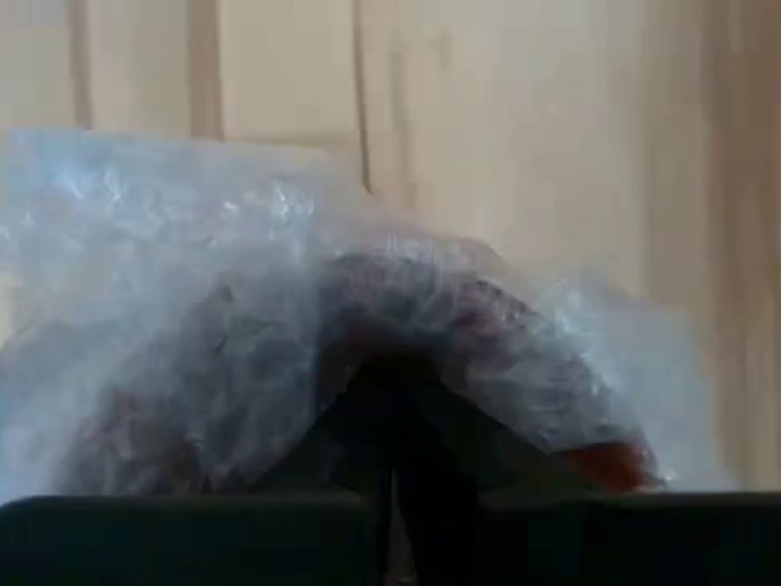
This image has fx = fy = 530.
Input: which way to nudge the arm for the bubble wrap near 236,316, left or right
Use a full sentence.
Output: With the gripper as reference, the bubble wrap near 236,316 sits to the left.
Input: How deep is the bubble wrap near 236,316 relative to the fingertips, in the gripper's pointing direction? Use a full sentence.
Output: The approach-axis offset between the TCP and the bubble wrap near 236,316 is 1.5 centimetres.
